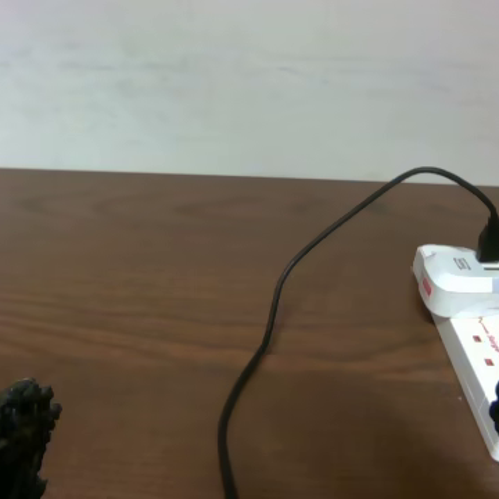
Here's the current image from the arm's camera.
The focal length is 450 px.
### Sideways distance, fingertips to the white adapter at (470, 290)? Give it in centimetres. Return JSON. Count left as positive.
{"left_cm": -15.1}

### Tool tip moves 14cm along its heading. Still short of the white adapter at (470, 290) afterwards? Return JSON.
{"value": true}

